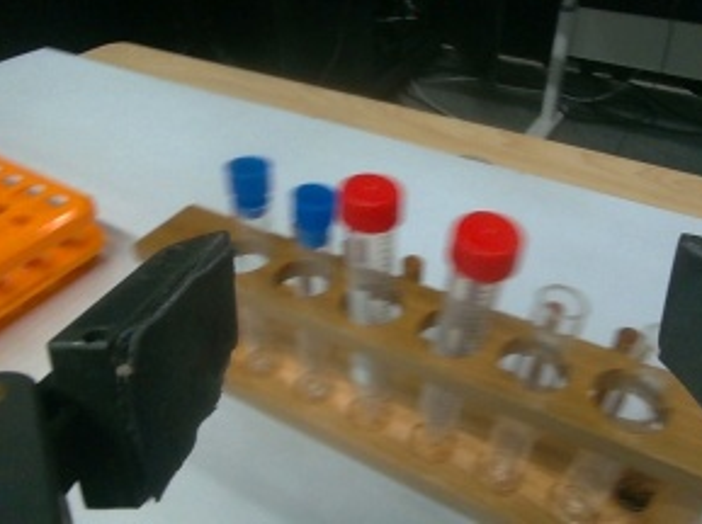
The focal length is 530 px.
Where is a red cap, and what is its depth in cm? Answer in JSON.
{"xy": [487, 238], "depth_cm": 14.9}
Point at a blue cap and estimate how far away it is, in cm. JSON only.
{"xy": [312, 195], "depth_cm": 18.2}
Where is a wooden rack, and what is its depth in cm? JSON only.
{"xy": [691, 471], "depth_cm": 14.4}
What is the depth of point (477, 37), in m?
1.819
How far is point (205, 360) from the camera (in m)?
0.080
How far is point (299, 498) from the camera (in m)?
0.220
